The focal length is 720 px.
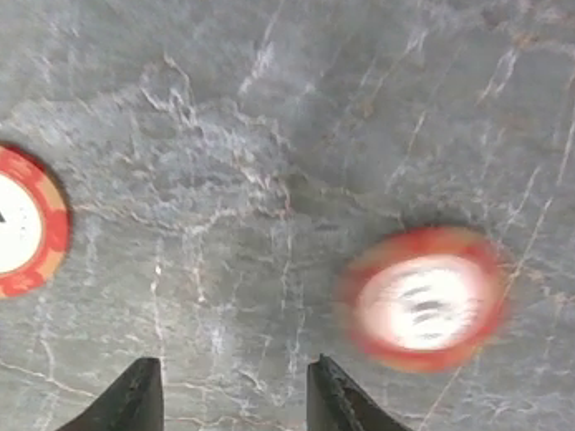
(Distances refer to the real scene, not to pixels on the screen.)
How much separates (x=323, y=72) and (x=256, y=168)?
0.027 m

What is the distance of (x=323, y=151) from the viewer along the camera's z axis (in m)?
0.171

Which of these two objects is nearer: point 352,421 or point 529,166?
point 352,421

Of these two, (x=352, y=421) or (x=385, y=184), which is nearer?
(x=352, y=421)

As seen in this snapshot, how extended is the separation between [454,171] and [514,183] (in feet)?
0.050

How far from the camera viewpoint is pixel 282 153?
170 mm

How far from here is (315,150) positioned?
6.73 inches

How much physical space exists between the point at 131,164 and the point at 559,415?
13.8cm

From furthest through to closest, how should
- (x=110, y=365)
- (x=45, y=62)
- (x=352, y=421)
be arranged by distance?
(x=110, y=365) > (x=45, y=62) > (x=352, y=421)

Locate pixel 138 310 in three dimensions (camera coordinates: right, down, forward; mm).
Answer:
(-39, 25, 181)

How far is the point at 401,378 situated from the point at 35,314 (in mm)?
100

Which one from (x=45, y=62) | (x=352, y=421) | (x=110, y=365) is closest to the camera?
(x=352, y=421)

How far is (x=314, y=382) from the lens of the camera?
5.01 inches

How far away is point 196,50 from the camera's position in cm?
16.0

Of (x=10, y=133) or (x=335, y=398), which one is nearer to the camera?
(x=335, y=398)

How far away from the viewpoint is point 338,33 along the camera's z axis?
16.2 centimetres

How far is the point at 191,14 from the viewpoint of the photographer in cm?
15.8

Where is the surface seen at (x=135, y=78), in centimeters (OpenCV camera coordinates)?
(-3.4, -3.0, 16.1)

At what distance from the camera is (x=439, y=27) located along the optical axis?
16.4 centimetres

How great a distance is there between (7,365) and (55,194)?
0.053 m

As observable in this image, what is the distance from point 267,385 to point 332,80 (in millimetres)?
83

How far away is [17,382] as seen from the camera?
0.186m

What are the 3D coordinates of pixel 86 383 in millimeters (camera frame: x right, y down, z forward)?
(-54, 46, 188)
